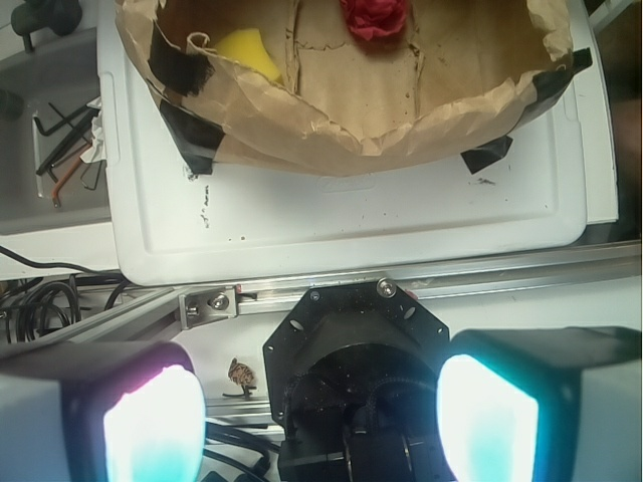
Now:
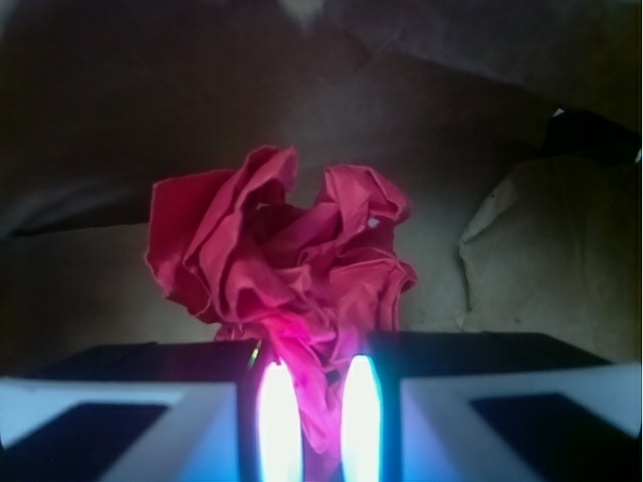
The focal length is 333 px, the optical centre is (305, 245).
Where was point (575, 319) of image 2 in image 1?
[462, 55]
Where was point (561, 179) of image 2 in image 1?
out of view
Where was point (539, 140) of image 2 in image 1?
out of view
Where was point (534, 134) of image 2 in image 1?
out of view
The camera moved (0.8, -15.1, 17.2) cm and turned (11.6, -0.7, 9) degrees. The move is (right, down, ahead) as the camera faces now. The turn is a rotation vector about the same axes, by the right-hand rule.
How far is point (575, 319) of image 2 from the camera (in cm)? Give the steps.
In image 1: (462, 55)
Lens distortion: too large to triangulate
Estimated depth ≈ 12.2 cm
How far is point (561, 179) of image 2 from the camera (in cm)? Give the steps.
In image 1: out of view, so can't triangulate
Estimated depth ≈ 12.7 cm
